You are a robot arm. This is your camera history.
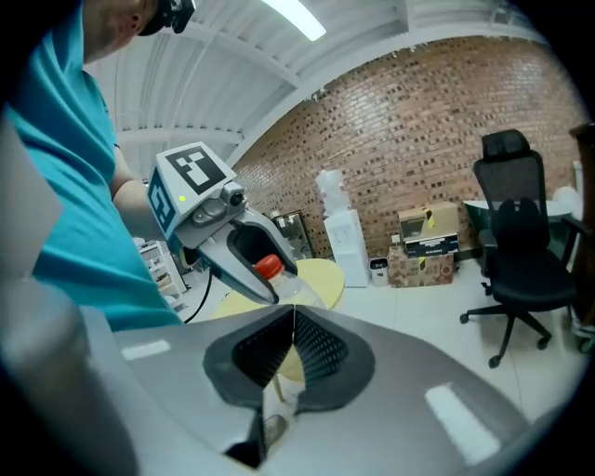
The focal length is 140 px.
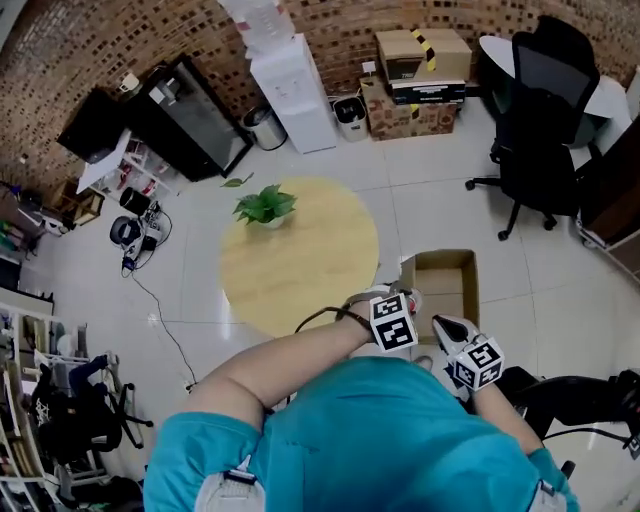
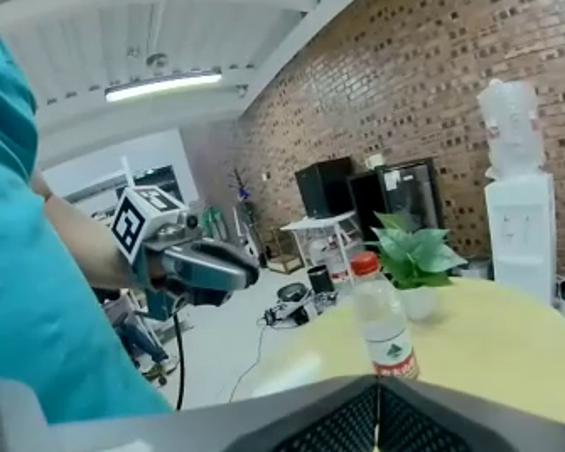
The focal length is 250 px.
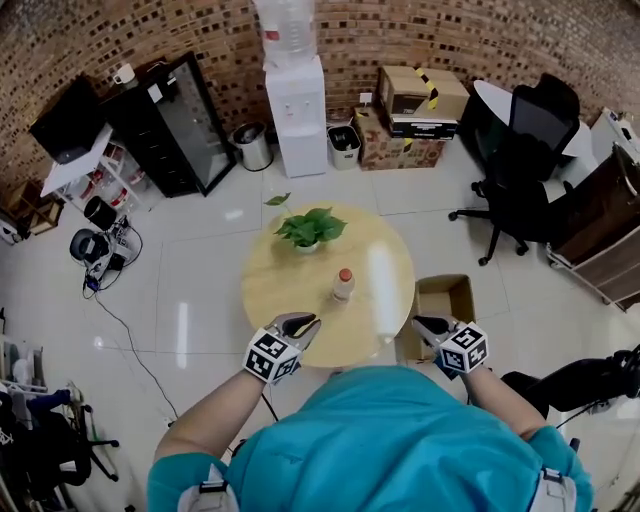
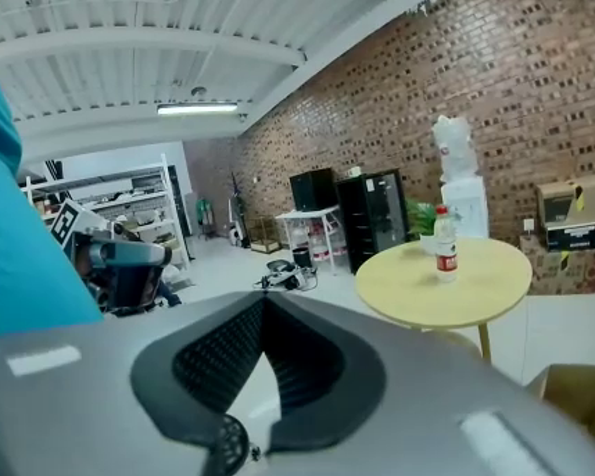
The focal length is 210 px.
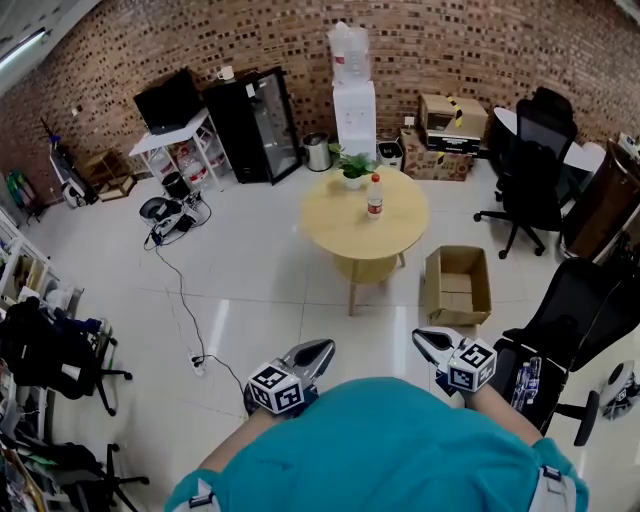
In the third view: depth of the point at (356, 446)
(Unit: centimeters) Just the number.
7.8

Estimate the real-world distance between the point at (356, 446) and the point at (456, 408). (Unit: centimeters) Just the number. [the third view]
4.4

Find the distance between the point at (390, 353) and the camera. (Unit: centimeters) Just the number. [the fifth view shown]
7.0

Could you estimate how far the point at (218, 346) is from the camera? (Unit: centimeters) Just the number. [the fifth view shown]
8.1

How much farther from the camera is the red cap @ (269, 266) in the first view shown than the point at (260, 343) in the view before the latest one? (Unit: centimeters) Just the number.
3.1

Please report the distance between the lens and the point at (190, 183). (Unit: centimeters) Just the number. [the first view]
11.4

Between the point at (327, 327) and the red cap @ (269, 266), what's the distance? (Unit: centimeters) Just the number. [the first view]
8.9

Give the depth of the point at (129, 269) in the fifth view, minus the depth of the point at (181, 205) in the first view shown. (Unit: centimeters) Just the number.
12.9

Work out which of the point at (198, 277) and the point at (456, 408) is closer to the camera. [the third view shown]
point at (456, 408)

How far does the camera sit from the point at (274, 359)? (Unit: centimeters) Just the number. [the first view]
7.9

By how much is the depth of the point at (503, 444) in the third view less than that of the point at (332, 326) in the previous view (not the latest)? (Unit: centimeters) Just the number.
5.0

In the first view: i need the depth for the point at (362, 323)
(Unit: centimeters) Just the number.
7.7

